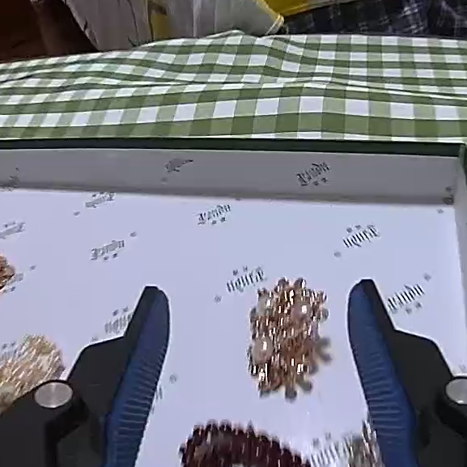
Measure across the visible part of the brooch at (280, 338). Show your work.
True size: about 3.2 cm
Edge pixels: (248, 340), (324, 336)
Size in pixels = sqrt((324 - 248)^2 + (340 - 336)^2) = 76 px
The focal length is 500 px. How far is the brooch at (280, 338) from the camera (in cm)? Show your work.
Distance = focal length * true size / size in pixels = 500 * 3.2 / 76 = 21.1 cm
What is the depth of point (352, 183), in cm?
25.2
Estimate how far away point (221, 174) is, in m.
0.266
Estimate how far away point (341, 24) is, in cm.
53.6
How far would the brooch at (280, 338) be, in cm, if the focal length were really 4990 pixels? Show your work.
Distance = focal length * true size / size in pixels = 4990 * 3.2 / 76 = 210.1 cm
